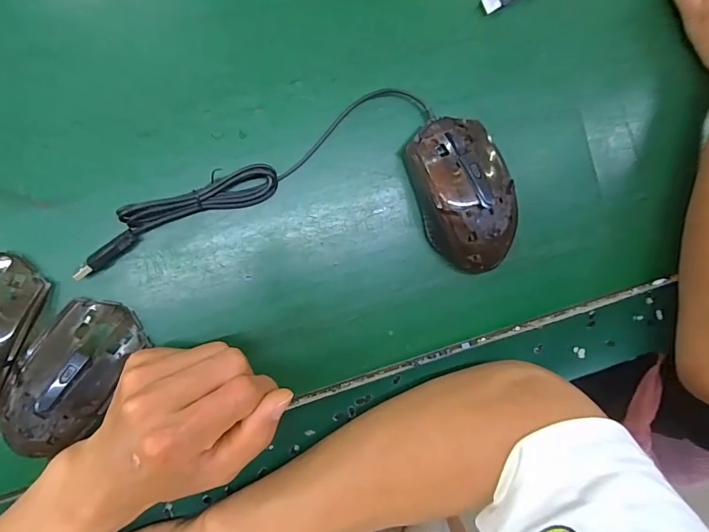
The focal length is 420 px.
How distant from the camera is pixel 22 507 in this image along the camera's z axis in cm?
23.8

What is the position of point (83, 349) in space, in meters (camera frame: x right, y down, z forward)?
(-0.171, 0.052, 0.254)

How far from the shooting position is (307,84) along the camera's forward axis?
1.000ft

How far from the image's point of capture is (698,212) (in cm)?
34.6

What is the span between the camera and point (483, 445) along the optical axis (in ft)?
0.834

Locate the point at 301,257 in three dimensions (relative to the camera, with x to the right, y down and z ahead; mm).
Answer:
(-39, -6, 305)

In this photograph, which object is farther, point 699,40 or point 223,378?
point 699,40

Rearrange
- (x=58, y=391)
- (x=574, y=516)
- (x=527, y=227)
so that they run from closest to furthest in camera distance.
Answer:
1. (x=574, y=516)
2. (x=58, y=391)
3. (x=527, y=227)

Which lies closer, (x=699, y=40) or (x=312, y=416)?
(x=312, y=416)

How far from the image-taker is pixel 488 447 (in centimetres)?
25.4

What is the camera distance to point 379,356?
1.061ft

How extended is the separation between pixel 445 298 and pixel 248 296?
147 mm

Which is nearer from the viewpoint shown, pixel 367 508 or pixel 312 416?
pixel 367 508

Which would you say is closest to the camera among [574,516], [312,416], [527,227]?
[574,516]

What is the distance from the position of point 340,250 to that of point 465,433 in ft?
0.473

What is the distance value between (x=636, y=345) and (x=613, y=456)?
0.546 ft

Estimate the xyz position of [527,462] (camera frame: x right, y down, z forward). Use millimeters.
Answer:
(93, 107, 240)

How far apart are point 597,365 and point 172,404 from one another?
12.68 inches

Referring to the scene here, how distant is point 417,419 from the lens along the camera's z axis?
0.872 ft

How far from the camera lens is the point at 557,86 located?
0.354 m

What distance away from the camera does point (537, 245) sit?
34.9 centimetres

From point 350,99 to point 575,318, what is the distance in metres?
0.245
